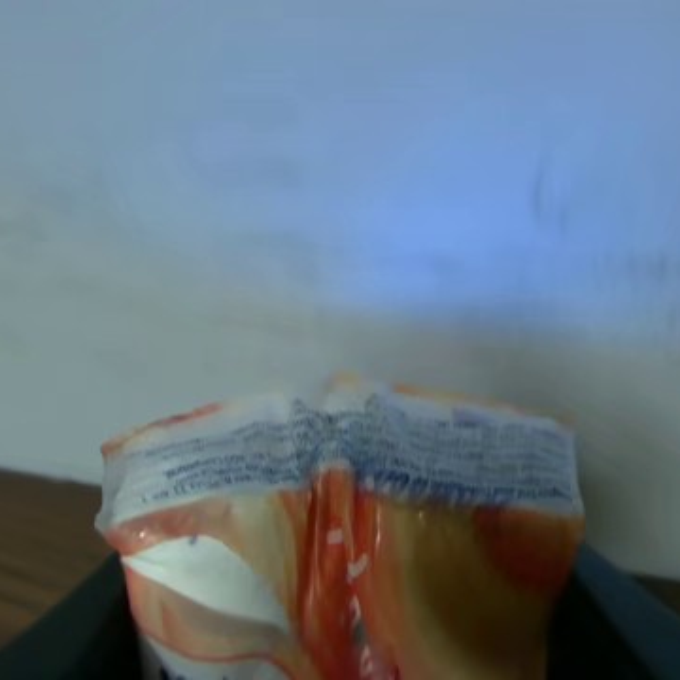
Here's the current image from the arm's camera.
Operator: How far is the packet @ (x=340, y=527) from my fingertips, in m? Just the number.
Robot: 0.031
